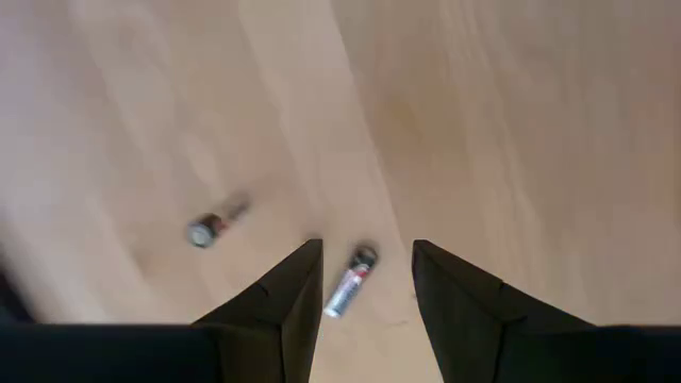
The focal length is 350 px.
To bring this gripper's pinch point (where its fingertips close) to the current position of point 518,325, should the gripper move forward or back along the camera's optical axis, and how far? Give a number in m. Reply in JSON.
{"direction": "back", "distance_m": 0.052}

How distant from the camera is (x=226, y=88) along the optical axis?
0.636ft

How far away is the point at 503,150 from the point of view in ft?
0.584

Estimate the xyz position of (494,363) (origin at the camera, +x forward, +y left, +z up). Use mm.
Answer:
(62, -28, -31)

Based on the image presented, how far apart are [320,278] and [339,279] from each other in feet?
0.438

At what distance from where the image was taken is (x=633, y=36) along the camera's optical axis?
0.502 ft

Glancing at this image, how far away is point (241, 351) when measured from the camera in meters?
0.038

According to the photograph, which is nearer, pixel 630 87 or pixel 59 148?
pixel 630 87

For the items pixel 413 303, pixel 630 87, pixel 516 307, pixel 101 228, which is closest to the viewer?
pixel 516 307

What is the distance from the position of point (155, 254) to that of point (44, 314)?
134 mm

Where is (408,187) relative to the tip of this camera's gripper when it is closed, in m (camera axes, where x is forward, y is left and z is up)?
(0.084, -0.026, 0.023)

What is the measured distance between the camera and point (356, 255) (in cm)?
21.0

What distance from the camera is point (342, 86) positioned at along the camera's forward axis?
18.2cm

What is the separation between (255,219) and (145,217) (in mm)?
81

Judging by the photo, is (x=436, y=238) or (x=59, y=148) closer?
(x=436, y=238)

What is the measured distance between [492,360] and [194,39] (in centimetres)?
20.3

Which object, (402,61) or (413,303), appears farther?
(413,303)

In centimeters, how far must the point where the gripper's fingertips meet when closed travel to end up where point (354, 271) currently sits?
10.0

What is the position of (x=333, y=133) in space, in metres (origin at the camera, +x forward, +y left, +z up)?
(0.191, 0.005, 0.034)

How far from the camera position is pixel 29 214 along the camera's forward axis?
9.85 inches

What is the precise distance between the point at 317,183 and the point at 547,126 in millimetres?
124

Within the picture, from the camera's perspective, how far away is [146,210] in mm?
231

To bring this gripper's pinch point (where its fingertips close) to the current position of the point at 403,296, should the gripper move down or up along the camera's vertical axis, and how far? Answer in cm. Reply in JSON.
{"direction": "down", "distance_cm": 4.4}

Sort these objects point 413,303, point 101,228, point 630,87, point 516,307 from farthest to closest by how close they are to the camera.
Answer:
1. point 101,228
2. point 413,303
3. point 630,87
4. point 516,307

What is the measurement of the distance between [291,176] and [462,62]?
0.362 ft

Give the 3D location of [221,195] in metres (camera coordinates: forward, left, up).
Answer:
(0.216, 0.076, 0.000)

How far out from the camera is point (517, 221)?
0.188 meters
